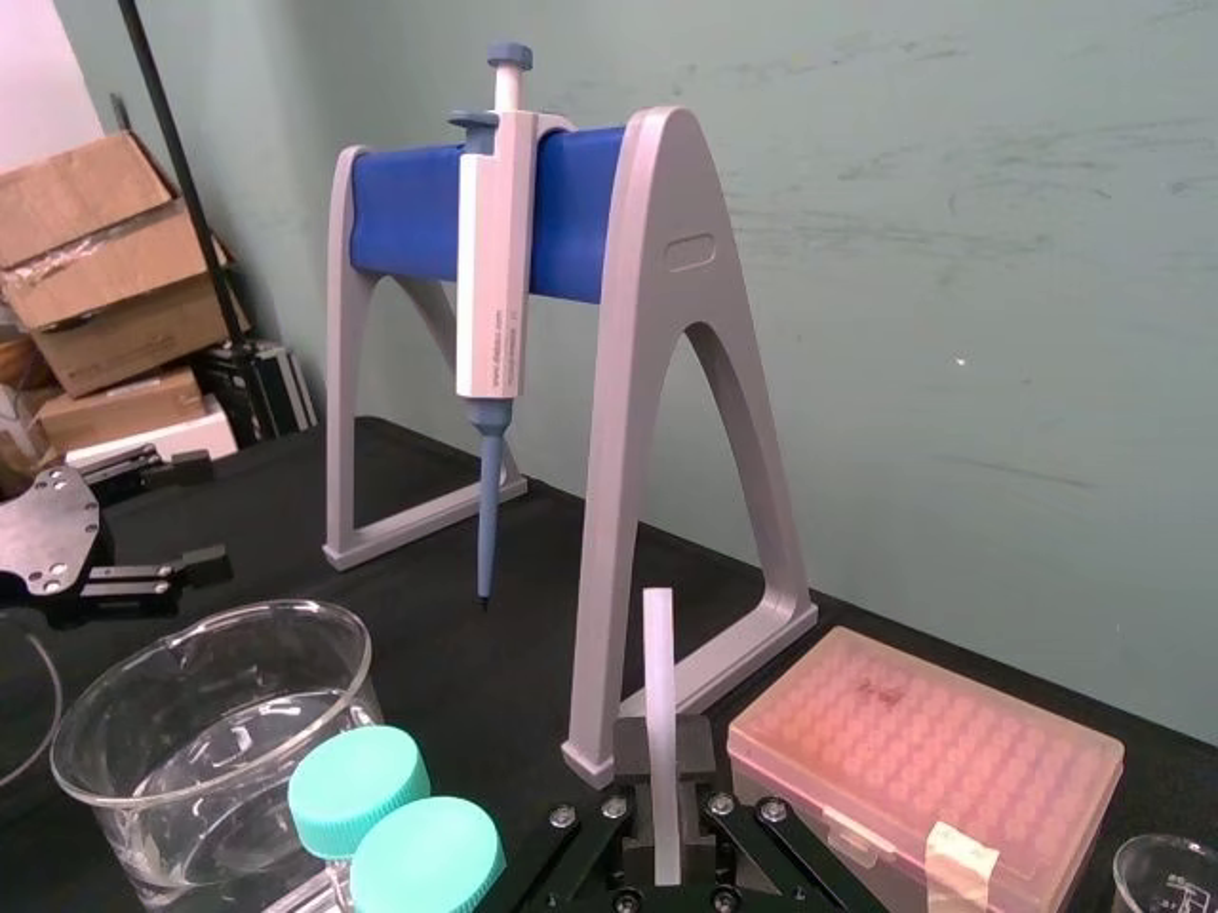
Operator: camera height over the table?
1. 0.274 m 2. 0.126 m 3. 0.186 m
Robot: 1. 0.274 m
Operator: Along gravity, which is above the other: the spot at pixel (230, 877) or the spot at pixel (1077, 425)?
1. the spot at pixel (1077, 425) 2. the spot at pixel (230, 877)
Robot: 2. the spot at pixel (230, 877)
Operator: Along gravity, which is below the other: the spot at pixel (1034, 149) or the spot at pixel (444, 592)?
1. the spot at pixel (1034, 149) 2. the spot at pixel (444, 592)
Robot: 2. the spot at pixel (444, 592)
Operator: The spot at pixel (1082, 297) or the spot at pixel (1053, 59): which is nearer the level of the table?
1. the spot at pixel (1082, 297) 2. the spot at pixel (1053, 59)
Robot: 1. the spot at pixel (1082, 297)
